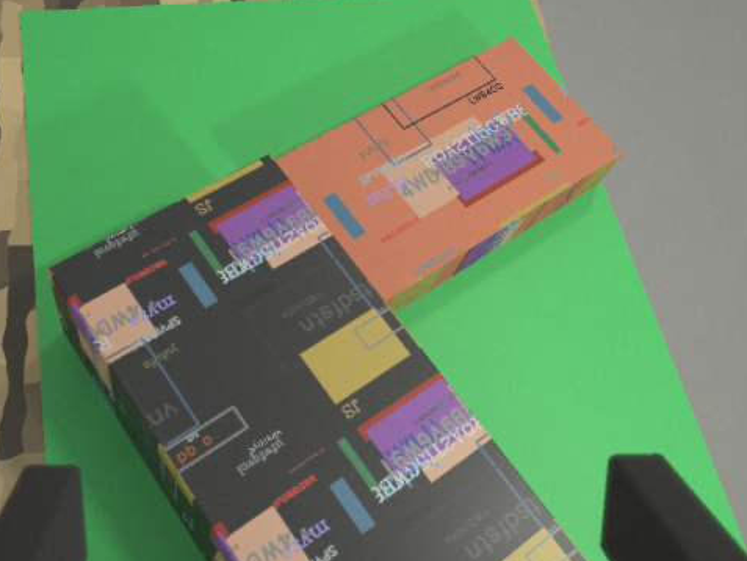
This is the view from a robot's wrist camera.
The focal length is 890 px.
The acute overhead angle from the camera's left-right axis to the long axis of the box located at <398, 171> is 37°.
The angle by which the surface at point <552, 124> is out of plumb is 90°.
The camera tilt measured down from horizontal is 61°.
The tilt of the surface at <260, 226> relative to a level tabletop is 0°.
